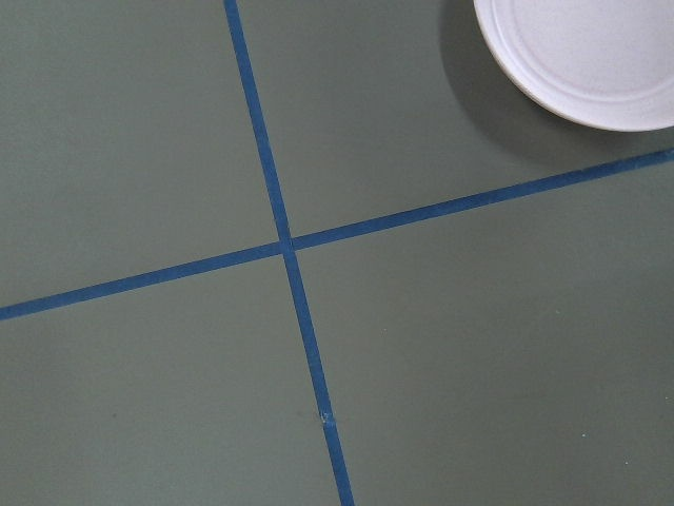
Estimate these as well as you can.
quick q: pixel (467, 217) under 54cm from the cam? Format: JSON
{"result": true}
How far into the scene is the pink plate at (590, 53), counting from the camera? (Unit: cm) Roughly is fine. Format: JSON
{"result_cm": 38}
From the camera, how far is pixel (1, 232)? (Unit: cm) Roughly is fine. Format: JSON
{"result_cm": 39}
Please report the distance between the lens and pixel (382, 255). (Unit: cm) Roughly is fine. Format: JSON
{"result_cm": 38}
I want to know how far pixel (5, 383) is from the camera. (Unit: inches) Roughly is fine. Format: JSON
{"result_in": 15}
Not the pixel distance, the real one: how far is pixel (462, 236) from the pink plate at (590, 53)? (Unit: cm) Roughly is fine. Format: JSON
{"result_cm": 17}
